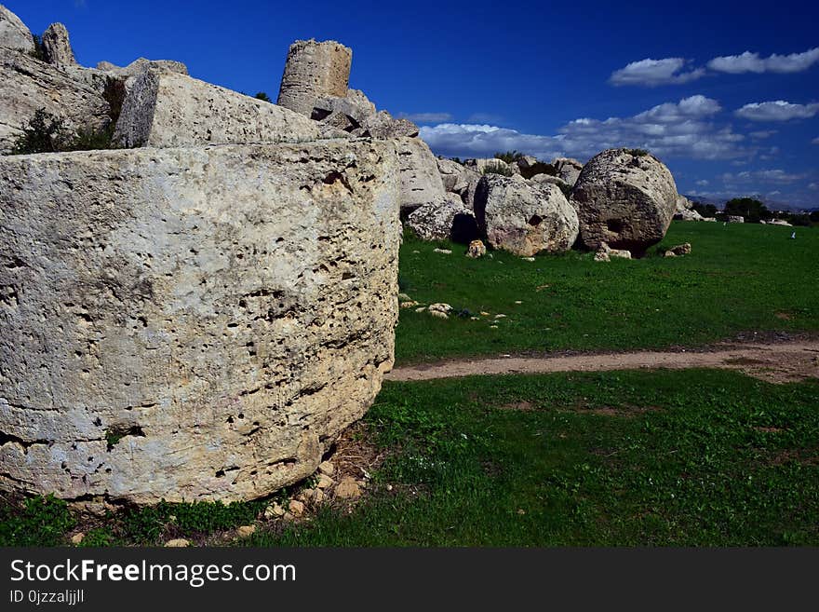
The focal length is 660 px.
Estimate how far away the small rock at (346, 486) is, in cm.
602.3
